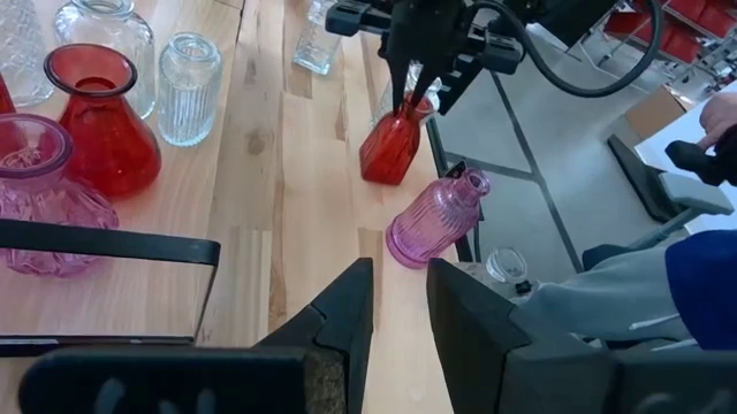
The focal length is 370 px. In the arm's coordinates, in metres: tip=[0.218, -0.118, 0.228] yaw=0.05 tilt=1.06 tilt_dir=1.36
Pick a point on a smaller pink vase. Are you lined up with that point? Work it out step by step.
Smaller pink vase: pixel (44, 199)
Spot straight below the gripper: (254, 411)
Gap right in the picture: about -0.141 m
Gap up in the picture: about 0.067 m
Picture right, in the arm's axes = (cos(yaw), sin(yaw)) = (cos(0.05), sin(0.05)) = (0.999, 0.050)
Picture up, in the arm's axes = (-sin(yaw), cos(yaw)) = (-0.050, 0.999)
Move = gap right * picture right + gap up * picture up = -0.141 * (0.999, 0.050) + 0.067 * (-0.050, 0.999) = (-0.144, 0.060) m
Goal = tip + move = (0.218, -0.118) + (-0.144, 0.060) = (0.074, -0.058) m
Length of the move = sqrt((-0.144)^2 + 0.060^2) = 0.156 m
Lined up (within 0.02 m)? 0.156 >= 0.02, so no
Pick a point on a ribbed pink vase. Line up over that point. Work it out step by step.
Ribbed pink vase: pixel (439, 217)
Spot straight below the gripper: (254, 411)
Gap right in the picture: about 0.129 m
Gap up in the picture: about 0.164 m
Picture right, in the arm's axes = (cos(yaw), sin(yaw)) = (cos(0.05), sin(0.05)) = (0.999, 0.050)
Picture up, in the arm's axes = (-sin(yaw), cos(yaw)) = (-0.050, 0.999)
Move = gap right * picture right + gap up * picture up = 0.129 * (0.999, 0.050) + 0.164 * (-0.050, 0.999) = (0.121, 0.170) m
Goal = tip + move = (0.218, -0.118) + (0.121, 0.170) = (0.339, 0.052) m
Length of the move = sqrt(0.121^2 + 0.170^2) = 0.209 m
Lined up before the move (within 0.02 m)? 0.209 >= 0.02, so no
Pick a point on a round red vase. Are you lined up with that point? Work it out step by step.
Round red vase: pixel (116, 156)
Spot straight below the gripper: (254, 411)
Gap right in the picture: about -0.136 m
Gap up in the picture: about 0.133 m
Picture right, in the arm's axes = (cos(yaw), sin(yaw)) = (cos(0.05), sin(0.05)) = (0.999, 0.050)
Picture up, in the arm's axes = (-sin(yaw), cos(yaw)) = (-0.050, 0.999)
Move = gap right * picture right + gap up * picture up = -0.136 * (0.999, 0.050) + 0.133 * (-0.050, 0.999) = (-0.143, 0.126) m
Goal = tip + move = (0.218, -0.118) + (-0.143, 0.126) = (0.075, 0.008) m
Length of the move = sqrt((-0.143)^2 + 0.126^2) = 0.191 m
Lined up (within 0.02 m)? 0.191 >= 0.02, so no
